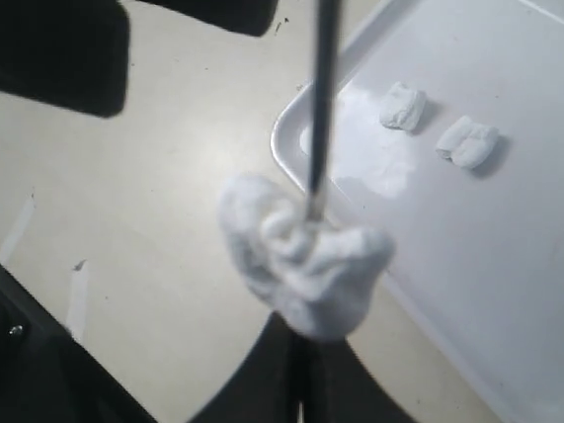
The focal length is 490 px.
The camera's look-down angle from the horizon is 57°.
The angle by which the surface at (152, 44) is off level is 0°.
